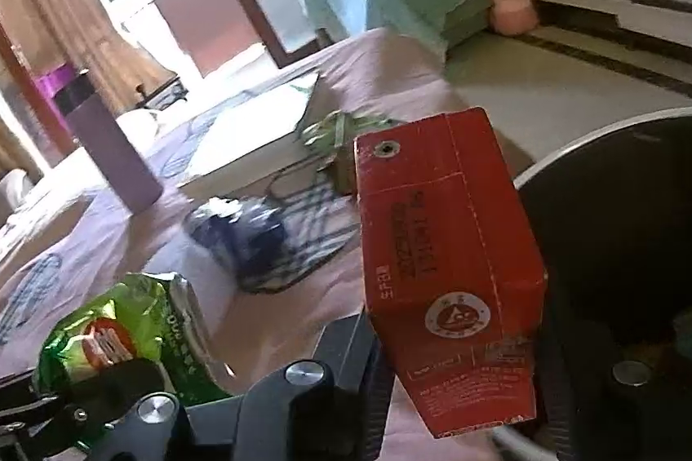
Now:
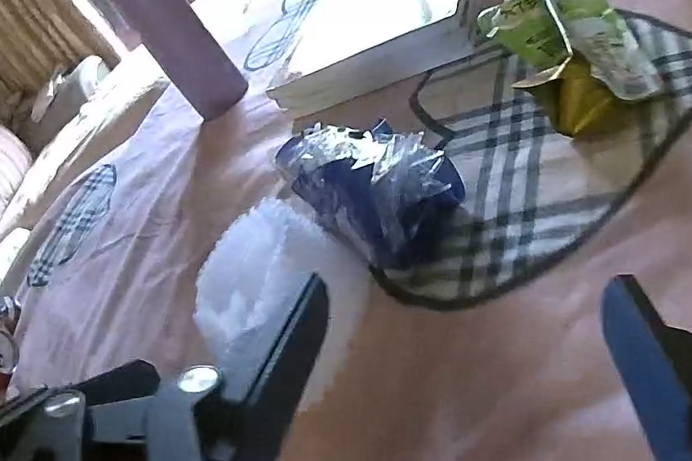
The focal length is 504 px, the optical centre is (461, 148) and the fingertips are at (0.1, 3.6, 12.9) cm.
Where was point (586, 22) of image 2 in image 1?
[366, 130]
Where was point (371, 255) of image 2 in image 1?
[234, 268]
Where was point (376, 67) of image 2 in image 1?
[248, 168]
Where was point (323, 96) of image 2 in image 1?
[215, 190]
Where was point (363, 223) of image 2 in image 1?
[229, 249]
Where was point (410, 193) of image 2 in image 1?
[254, 229]
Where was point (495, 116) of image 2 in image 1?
[311, 192]
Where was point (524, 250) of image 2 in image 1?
[314, 256]
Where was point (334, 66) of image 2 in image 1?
[222, 168]
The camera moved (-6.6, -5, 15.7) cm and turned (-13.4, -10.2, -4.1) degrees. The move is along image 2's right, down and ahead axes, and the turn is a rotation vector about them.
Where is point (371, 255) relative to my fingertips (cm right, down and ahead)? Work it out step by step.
In image 1: (234, 268)
Lens distortion: too large to triangulate
Depth ≈ 19.9 cm
Right of the camera = (x − centre x) × depth ÷ focal length = (371 − 461) × 19.9 ÷ 504 = -3.6 cm
Down from the camera = (y − centre y) × depth ÷ focal length = (255 − 148) × 19.9 ÷ 504 = 4.2 cm
From the fingertips = (right, down, depth) − fingertips = (-3.6, 4.2, 19.9) − (0.1, 3.6, 12.9) = (-3.7, 0.6, 7.0) cm
Would the fingertips close on that exact spot? no
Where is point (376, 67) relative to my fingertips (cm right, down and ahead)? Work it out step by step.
In image 1: (248, 168)
Lens distortion: too large to triangulate
Depth ≈ 32.7 cm
Right of the camera ≈ -5.6 cm
Down from the camera ≈ -5.4 cm
From the fingertips = (right, down, depth) − fingertips = (-5.6, -5.4, 32.7) − (0.1, 3.6, 12.9) = (-5.7, -9.0, 19.8) cm
Would the fingertips close on that exact spot? no
